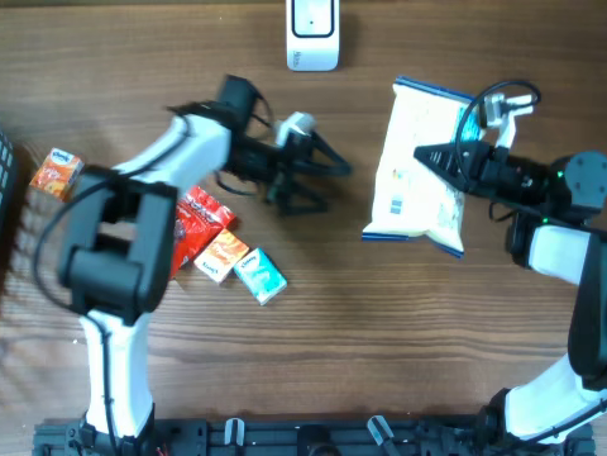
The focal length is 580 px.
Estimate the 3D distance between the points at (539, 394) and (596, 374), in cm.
15.1
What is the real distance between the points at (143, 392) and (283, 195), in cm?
34.1
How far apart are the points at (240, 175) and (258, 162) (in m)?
0.03
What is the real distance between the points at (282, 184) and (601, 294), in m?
0.42
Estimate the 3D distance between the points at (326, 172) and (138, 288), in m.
0.33
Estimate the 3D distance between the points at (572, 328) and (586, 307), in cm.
3.0
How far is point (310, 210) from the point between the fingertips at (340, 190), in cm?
5.8
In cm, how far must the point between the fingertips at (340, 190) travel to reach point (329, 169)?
6.6
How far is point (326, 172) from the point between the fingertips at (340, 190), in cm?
6.7
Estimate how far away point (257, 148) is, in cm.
78.8
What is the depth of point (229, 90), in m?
0.78
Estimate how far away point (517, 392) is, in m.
0.67
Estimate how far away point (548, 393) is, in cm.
59.3
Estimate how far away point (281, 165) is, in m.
0.76
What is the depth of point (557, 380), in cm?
57.7
